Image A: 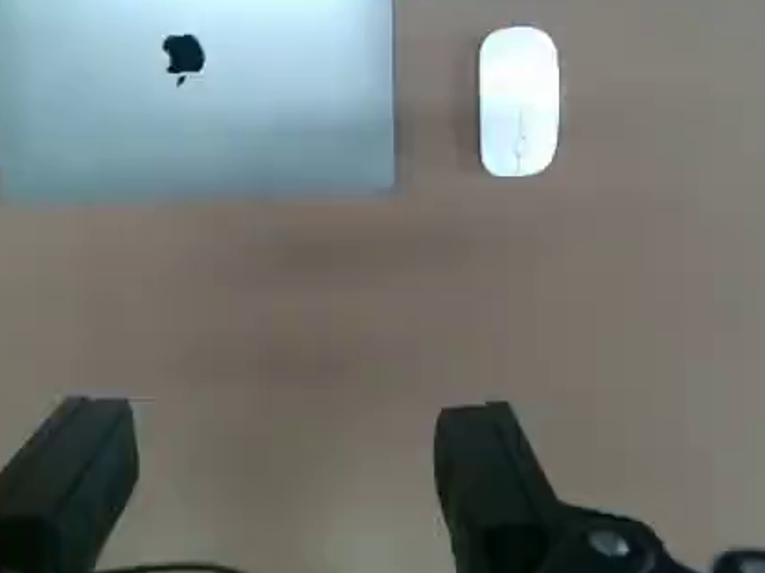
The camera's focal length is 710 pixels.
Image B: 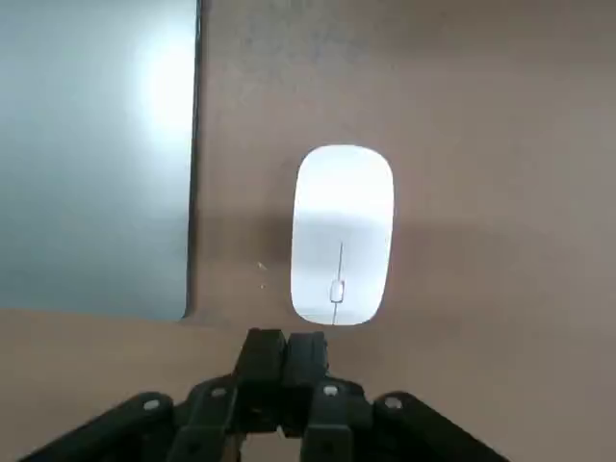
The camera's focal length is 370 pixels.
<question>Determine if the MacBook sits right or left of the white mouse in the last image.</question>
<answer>left</answer>
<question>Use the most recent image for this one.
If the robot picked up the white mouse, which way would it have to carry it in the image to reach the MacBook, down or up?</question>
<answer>up</answer>
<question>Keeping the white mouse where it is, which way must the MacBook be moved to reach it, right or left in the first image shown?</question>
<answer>right</answer>
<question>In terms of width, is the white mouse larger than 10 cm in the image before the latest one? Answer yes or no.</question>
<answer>no</answer>
